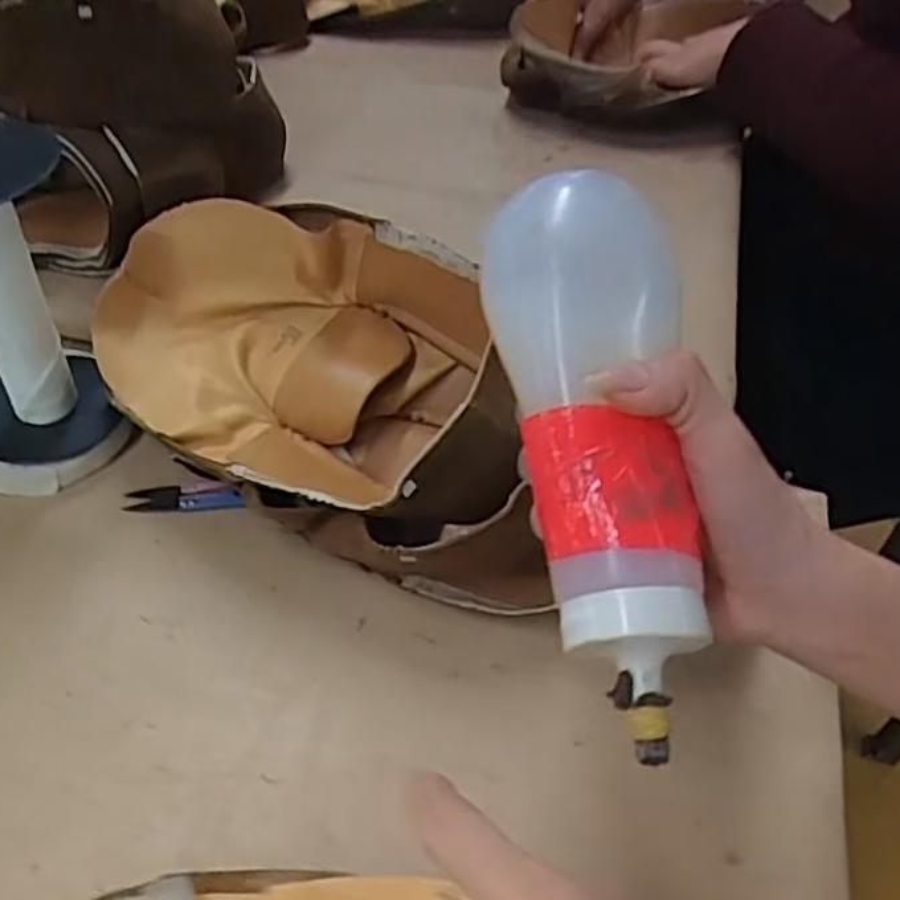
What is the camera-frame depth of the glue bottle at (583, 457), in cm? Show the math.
Opposite edges: (590, 167), (643, 763)
True size across the view ≈ 20.4 cm
Size in pixels = sqrt((643 - 590)^2 + (763 - 167)^2) = 598 px
Focal length ≈ 870 px
Depth = focal length * true size / size in pixels = 870 * 20.4 / 598 = 29.7 cm
